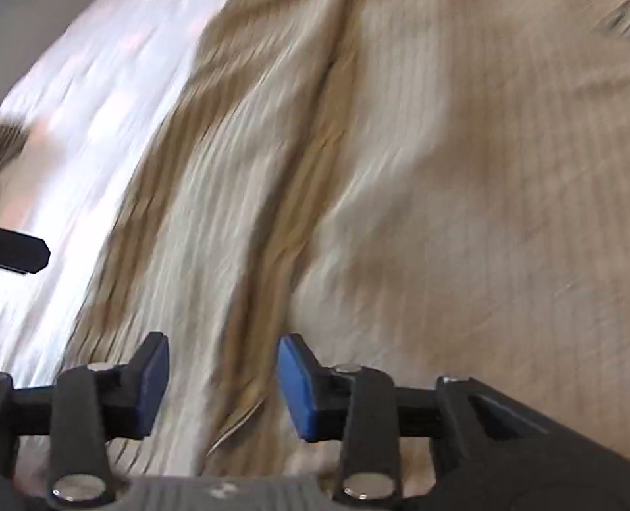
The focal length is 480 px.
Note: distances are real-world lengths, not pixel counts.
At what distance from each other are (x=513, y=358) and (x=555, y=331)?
0.90 inches

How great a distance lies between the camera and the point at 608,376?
0.597 feet

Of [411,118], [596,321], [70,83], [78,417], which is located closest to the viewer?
[78,417]

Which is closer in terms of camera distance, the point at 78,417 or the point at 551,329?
the point at 78,417

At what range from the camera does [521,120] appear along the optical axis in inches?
10.96

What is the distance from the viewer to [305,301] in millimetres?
264

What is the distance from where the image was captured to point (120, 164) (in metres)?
0.430

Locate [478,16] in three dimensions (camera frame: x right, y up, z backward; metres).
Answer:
(0.137, 0.186, -0.349)

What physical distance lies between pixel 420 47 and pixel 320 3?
0.140 meters

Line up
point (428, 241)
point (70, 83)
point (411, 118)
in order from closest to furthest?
point (428, 241) < point (411, 118) < point (70, 83)

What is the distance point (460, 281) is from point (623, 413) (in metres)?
0.103

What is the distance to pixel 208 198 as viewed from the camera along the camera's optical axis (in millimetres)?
345

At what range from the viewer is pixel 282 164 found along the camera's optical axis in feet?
1.110

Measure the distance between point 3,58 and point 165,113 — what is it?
56.69 inches

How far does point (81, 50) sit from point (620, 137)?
768 millimetres

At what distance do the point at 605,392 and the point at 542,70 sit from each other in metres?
0.216

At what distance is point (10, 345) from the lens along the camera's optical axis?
1.164 ft

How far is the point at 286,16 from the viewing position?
0.450m

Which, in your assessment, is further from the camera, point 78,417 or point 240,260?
point 240,260

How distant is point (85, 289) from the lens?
13.86 inches

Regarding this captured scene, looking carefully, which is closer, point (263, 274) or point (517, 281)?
point (517, 281)

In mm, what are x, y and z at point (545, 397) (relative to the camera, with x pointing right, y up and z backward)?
(99, -59, -189)

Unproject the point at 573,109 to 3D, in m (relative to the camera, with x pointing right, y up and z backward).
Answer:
(0.163, 0.086, -0.268)
